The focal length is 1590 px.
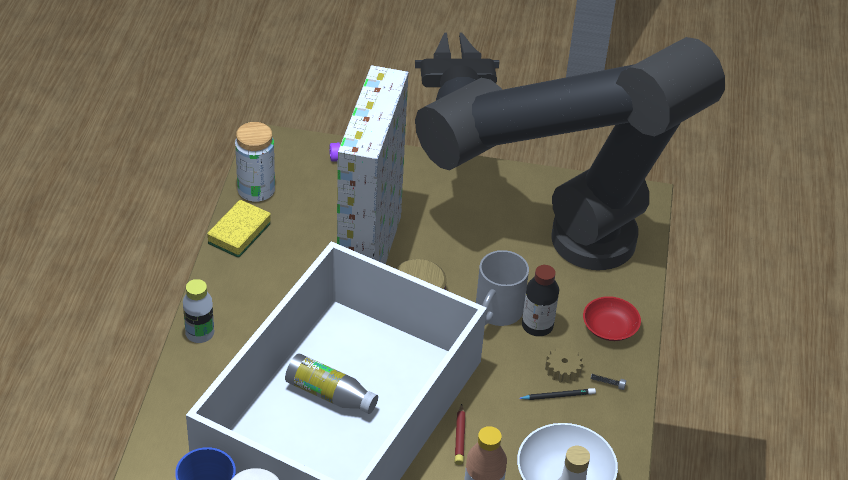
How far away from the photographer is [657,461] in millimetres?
3432

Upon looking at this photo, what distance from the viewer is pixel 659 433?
348.6cm

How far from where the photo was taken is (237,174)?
8.414 feet

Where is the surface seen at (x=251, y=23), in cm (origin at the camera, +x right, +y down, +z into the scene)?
(-48.1, -60.4, 443.4)

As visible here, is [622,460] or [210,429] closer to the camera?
[210,429]

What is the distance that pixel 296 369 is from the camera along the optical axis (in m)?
2.29

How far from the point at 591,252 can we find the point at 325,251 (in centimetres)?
43.3

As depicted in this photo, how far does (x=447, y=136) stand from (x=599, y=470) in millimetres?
537

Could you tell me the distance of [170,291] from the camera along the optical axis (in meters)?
3.71

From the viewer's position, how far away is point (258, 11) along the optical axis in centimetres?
447.4

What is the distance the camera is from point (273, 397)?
2.30 meters

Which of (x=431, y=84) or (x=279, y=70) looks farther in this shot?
(x=279, y=70)

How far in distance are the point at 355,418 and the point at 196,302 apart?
28.8cm

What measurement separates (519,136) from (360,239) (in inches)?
11.01

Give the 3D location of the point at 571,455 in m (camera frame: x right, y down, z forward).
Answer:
(0.183, 0.267, 1.970)

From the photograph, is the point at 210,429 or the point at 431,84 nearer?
the point at 210,429

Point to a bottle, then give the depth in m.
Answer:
[541,302], 2.359 m

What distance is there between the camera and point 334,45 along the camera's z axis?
4.38m

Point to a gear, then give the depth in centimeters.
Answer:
[564, 364], 235.2 centimeters
